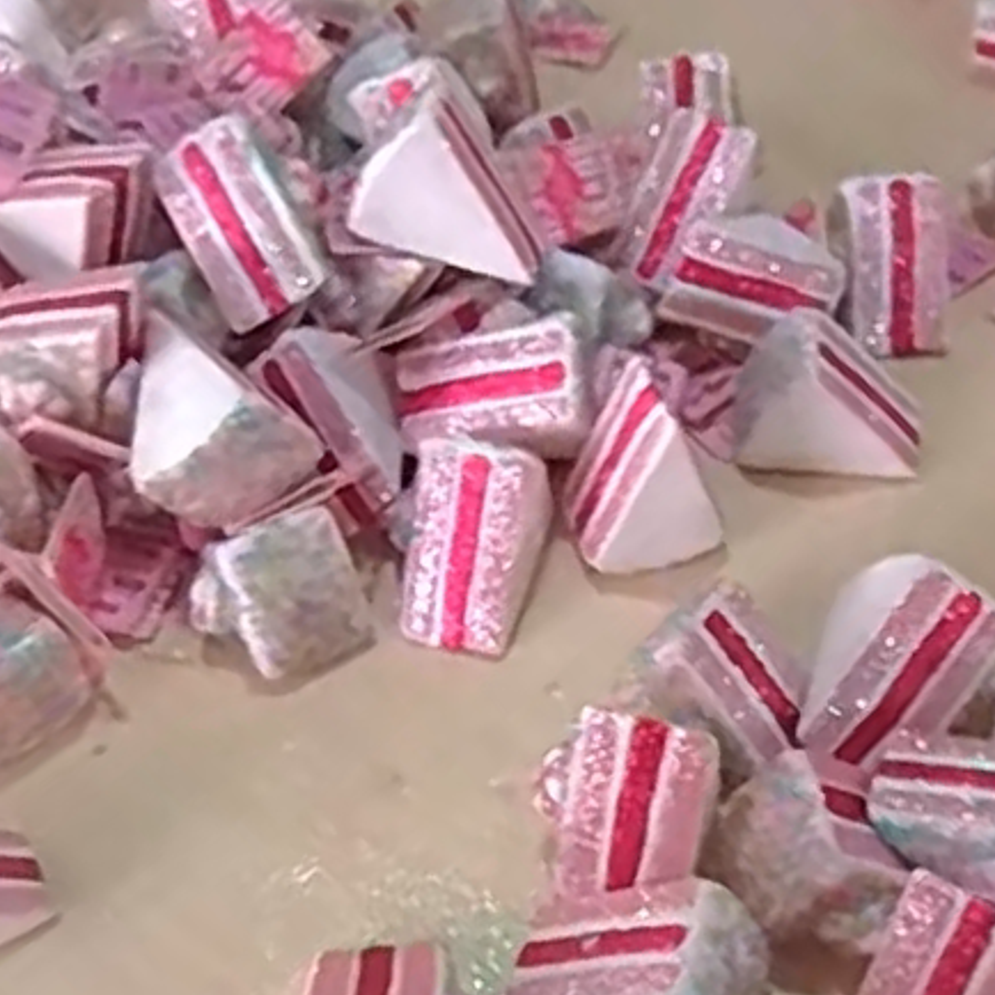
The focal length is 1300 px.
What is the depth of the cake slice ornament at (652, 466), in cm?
58.2
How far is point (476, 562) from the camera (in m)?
0.550
